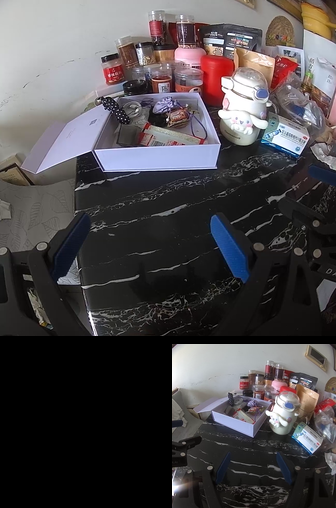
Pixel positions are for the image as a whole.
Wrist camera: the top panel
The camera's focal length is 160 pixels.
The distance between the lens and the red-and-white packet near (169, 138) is 329 mm.
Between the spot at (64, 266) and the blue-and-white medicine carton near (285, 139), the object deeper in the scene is the blue-and-white medicine carton near (285, 139).
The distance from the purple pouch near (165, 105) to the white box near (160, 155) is 159 mm.
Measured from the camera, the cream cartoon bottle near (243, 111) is 262 mm away.
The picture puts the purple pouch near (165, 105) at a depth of 363 mm.
